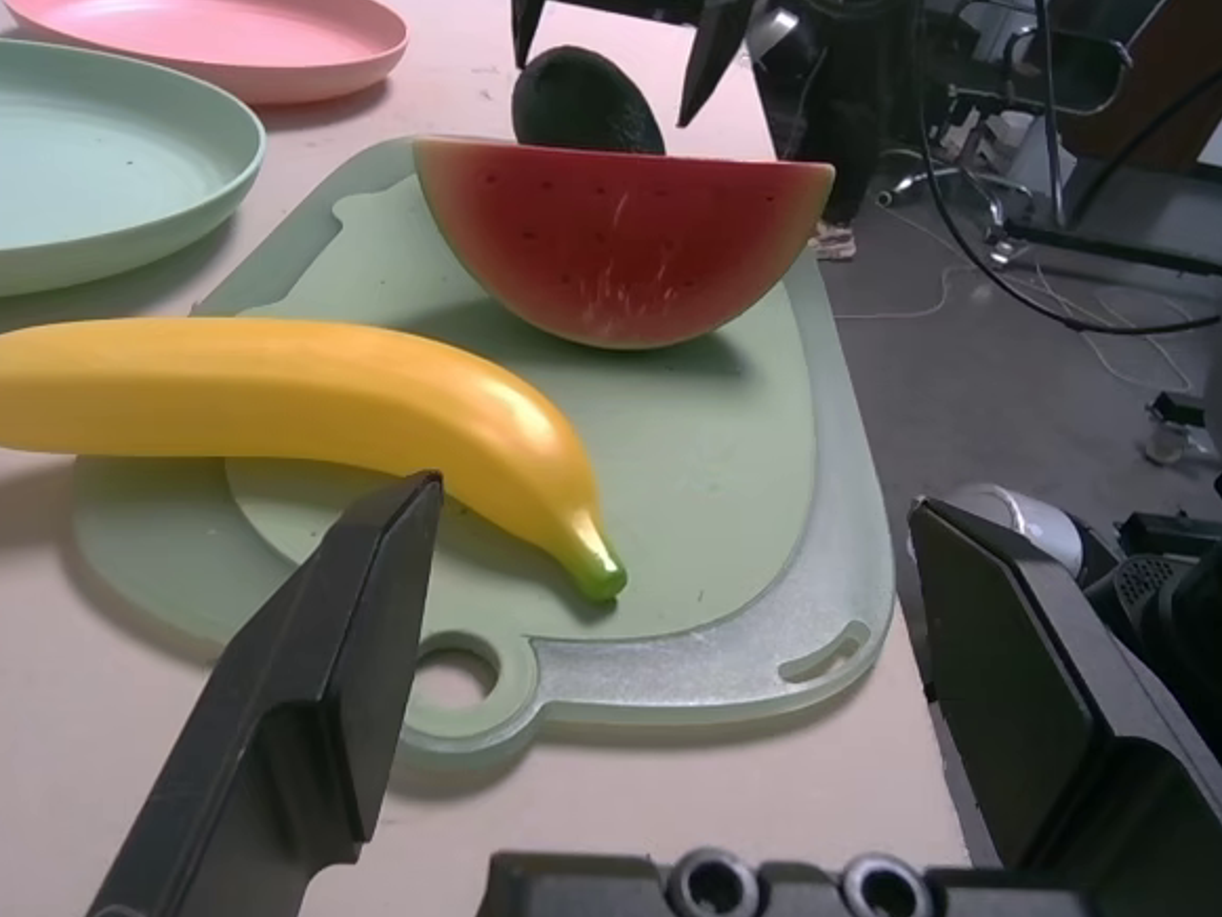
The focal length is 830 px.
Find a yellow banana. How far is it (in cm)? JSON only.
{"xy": [371, 398], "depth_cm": 18.6}
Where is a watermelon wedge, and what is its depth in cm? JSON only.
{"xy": [611, 247], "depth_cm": 24.3}
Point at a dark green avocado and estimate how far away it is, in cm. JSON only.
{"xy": [577, 99], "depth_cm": 29.3}
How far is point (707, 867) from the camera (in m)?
0.06
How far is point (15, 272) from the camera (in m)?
0.23
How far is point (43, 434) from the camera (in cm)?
17.3
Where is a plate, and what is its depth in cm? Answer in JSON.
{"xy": [87, 162], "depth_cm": 31.2}
